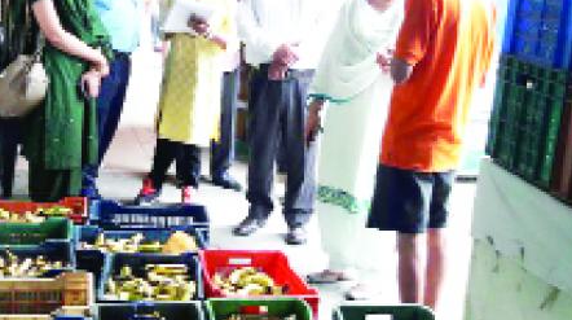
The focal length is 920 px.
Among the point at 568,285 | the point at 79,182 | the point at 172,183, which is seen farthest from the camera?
the point at 172,183

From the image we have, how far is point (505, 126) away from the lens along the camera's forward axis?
253 centimetres

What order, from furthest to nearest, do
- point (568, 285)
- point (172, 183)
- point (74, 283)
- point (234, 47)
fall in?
point (172, 183), point (234, 47), point (74, 283), point (568, 285)

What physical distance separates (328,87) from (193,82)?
1.16 meters

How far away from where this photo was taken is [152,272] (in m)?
3.65

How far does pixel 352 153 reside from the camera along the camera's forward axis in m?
4.66

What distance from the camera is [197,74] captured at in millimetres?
5500

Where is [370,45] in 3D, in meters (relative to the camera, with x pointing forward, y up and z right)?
(4.49, 0.55, 0.41)

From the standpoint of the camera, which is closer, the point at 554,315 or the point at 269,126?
the point at 554,315

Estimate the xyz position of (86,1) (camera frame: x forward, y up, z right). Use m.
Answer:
(4.55, 0.78, -0.99)

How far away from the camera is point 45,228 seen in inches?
157

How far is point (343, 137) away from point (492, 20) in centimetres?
119

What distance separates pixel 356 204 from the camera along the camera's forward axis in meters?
4.69

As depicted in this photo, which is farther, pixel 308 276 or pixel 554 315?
pixel 308 276

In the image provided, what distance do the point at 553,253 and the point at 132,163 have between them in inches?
211

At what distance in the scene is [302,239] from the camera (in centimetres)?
543

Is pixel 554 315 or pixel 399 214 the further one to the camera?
pixel 399 214

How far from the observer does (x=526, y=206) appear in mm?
2343

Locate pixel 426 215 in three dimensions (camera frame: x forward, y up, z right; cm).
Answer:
(377, -23, 57)

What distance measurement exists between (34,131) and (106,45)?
61 cm

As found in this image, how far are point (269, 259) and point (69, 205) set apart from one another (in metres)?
1.09

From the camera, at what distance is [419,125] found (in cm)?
364

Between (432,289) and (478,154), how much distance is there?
12.8ft
